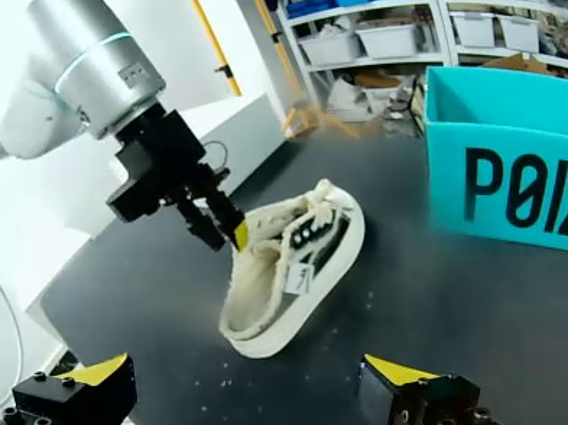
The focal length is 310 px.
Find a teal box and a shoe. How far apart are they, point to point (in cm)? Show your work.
Teal box: pixel (499, 139), depth: about 21.9 cm
Shoe: pixel (302, 237), depth: about 32.8 cm
Offset in the image plane: about 22.4 cm
Depth offset = 32.8 - 21.9 = 10.9 cm
Straight-line distance = sqrt(offset in the image plane^2 + depth offset^2) = sqrt(22.4^2 + 10.9^2) = 24.9 cm
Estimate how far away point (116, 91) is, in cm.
23.3
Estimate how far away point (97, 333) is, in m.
0.474
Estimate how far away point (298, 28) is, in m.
1.995
